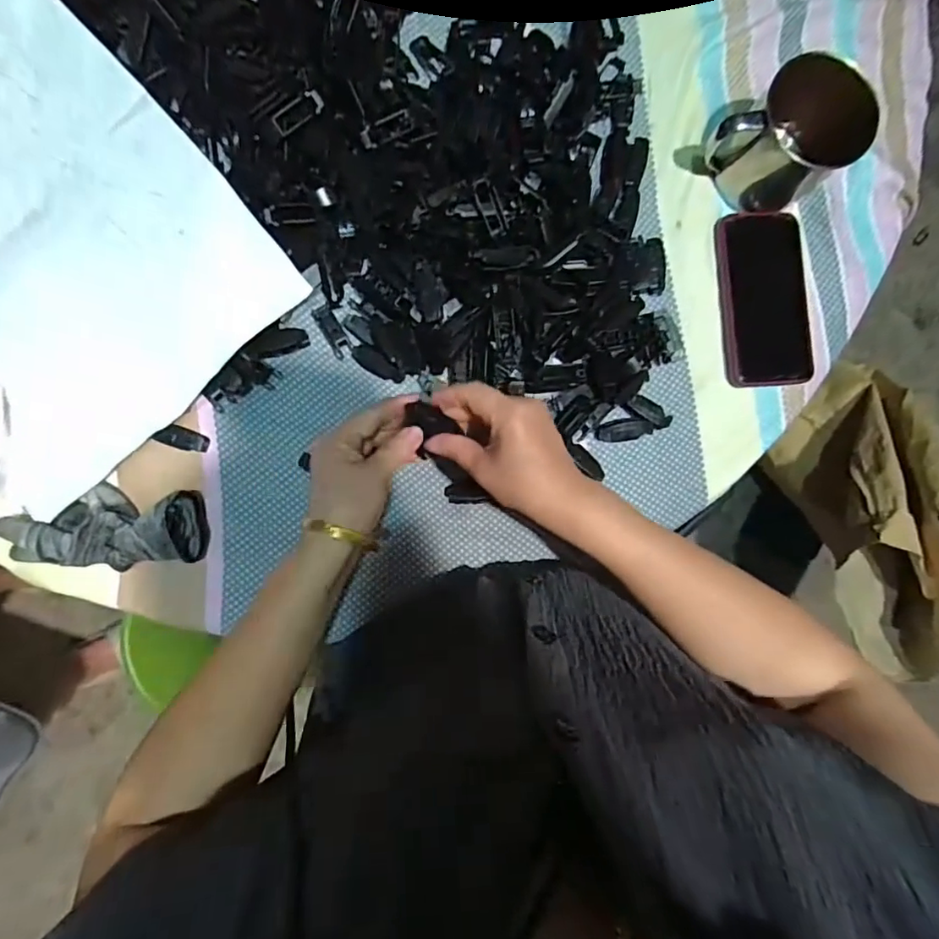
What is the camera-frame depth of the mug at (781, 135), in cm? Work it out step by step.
Edges: (719, 193), (864, 77)
True size parallel to the image plane: about 15.8 cm
Size in the image = sqrt((864 - 719)^2 + (193 - 77)^2) = 186 px
Focal length: about 560 px
Distance from the camera = focal length * true size / size in the image = 560 * 15.8 / 186 = 47.6 cm
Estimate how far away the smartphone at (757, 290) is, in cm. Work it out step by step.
Edges: (756, 214), (770, 386)
True size parallel to the image plane: about 15.9 cm
Size in the image = sqrt((770 - 756)^2 + (386 - 214)^2) = 173 px
Distance from the camera = focal length * true size / size in the image = 560 * 15.9 / 173 = 51.5 cm
